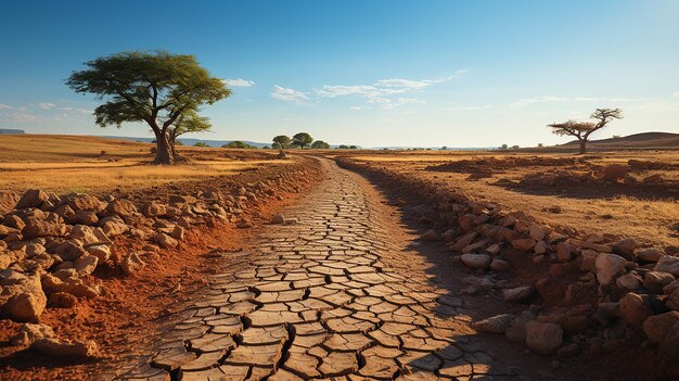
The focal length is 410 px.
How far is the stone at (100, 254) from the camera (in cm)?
492.6
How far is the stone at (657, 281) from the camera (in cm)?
332.6
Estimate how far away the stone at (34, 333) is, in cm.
325.6
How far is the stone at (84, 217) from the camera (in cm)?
594.9
